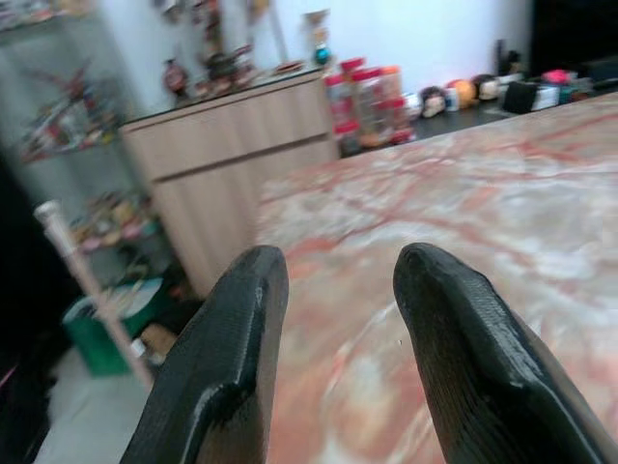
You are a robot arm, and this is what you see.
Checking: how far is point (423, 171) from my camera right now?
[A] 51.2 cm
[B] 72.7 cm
[B]
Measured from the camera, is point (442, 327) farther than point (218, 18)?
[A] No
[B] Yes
[A]
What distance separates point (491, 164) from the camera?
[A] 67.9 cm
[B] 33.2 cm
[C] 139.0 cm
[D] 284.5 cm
[A]
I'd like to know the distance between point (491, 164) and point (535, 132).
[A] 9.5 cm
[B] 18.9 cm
[B]
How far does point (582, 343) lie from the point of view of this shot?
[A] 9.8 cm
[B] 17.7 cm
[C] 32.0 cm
[C]
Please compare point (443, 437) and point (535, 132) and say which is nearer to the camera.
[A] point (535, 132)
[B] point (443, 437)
[B]
